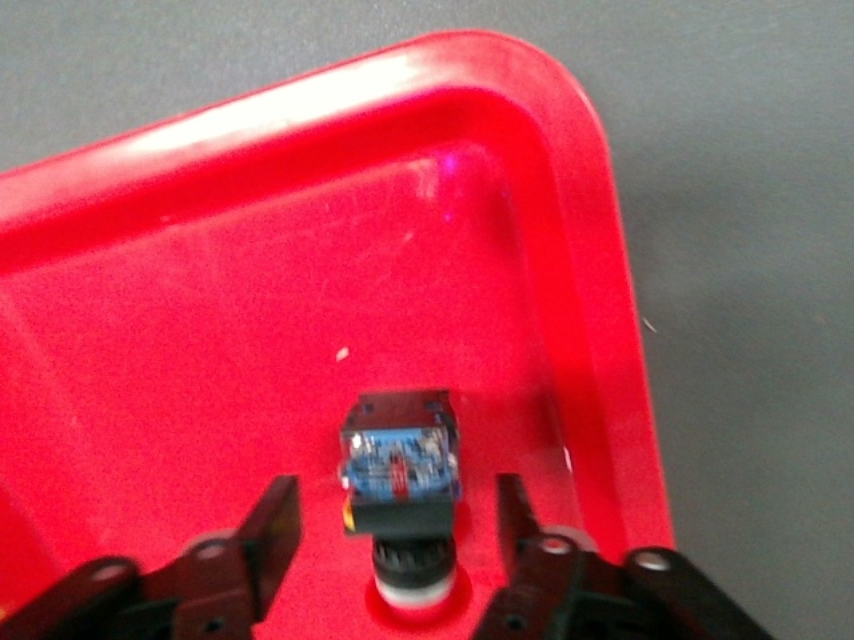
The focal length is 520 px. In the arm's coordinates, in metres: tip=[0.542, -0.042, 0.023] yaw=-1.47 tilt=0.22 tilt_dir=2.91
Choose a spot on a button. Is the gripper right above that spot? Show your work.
Button: pixel (400, 460)
Where the gripper would land: (398, 521)
Error right in the picture ~ 0.003 m
Error up in the picture ~ 0.025 m
Picture right, in the arm's axes = (cos(yaw), sin(yaw)) = (cos(-1.47), sin(-1.47)) = (0.101, -0.995)
Picture up, in the arm's axes = (-sin(yaw), cos(yaw)) = (0.995, 0.101)
Move = error right * picture right + error up * picture up = 0.003 * (0.101, -0.995) + 0.025 * (0.995, 0.101) = (0.025, 0.000) m
Target = tip + move = (0.542, -0.042) + (0.025, 0.000) = (0.567, -0.042) m
Distance to move = sqrt(0.025**2 + 0.000**2) = 0.025 m
Lined up (within 0.02 m)? 0.025 >= 0.02, so no
